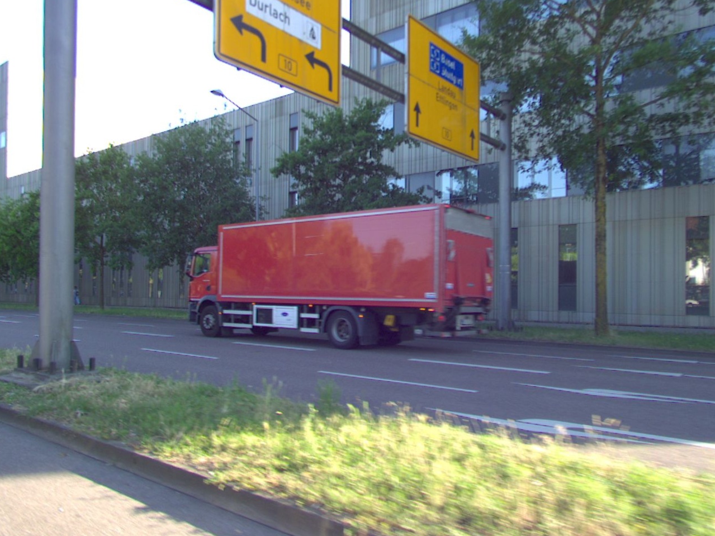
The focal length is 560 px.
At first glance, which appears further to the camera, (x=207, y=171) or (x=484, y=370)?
(x=207, y=171)

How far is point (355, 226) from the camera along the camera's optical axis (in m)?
13.9

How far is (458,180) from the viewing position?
2808cm

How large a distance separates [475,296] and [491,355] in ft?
9.48

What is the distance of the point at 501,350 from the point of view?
15.3 m

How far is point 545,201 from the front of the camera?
2484 cm

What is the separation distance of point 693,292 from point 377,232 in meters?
14.6

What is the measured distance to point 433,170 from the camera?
28467 mm

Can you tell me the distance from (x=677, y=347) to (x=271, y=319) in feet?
36.0

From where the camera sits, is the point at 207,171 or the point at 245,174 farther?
the point at 207,171

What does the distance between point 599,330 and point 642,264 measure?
4.74 metres

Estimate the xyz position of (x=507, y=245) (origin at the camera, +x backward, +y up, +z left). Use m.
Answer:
(-12.53, 0.48, -3.34)

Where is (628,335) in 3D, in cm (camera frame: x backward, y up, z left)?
(-1846, -214, -887)

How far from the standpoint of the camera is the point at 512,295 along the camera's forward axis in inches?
501

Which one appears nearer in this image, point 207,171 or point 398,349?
point 398,349

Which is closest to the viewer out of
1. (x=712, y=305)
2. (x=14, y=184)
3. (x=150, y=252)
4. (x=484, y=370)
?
(x=484, y=370)

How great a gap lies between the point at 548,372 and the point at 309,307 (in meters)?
6.95

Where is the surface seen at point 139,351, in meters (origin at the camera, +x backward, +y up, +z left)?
(-13.12, -1.93, 5.17)

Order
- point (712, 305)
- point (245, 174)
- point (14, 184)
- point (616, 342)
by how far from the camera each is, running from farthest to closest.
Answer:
point (14, 184)
point (245, 174)
point (712, 305)
point (616, 342)

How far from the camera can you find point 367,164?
22.6 m

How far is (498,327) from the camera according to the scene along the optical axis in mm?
12374

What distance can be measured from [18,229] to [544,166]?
123 feet

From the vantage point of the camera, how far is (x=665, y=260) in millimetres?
21903
